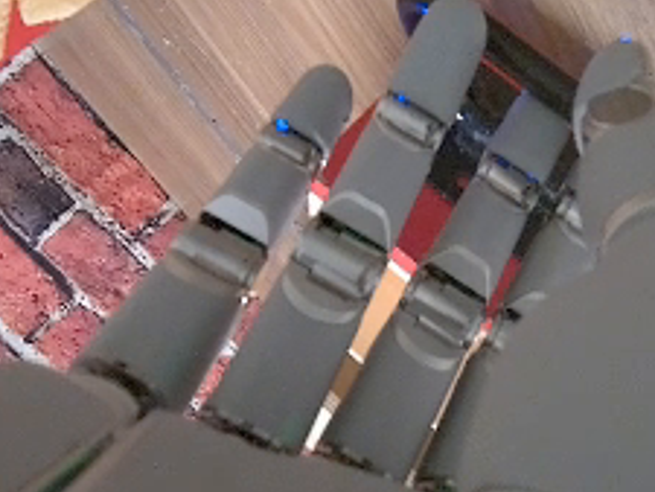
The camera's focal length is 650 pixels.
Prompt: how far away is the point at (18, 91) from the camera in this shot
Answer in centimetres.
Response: 69.3 cm.

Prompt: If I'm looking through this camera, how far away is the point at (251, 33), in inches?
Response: Close to 14.0 in.

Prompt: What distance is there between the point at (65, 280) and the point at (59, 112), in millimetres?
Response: About 154 mm, straight-line.

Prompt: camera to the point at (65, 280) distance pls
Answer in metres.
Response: The point at (65, 280) sits about 0.696 m away.

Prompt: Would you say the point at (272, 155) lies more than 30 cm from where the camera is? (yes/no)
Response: No.

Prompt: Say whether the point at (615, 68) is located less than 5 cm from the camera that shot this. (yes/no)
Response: No.

